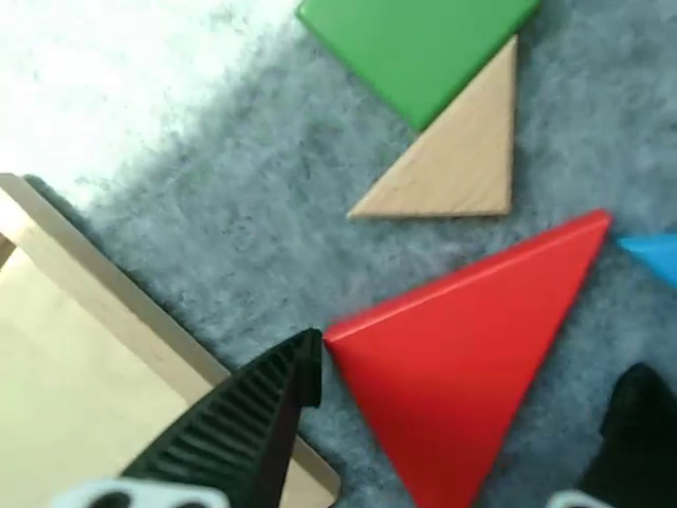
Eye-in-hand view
I want the one farther from the camera, the carpet @ <266, 212> or the green square @ <418, 43>. the carpet
I want the one farther from the camera, the wooden tray @ <117, 302> or the point at <130, 472>. the wooden tray @ <117, 302>
I want the one farther from the camera, the plain wood triangle @ <455, 170> or the point at <312, 490>. the point at <312, 490>
I want the one farther from the camera, the point at <1, 342> or the red triangle @ <476, 319>. the point at <1, 342>
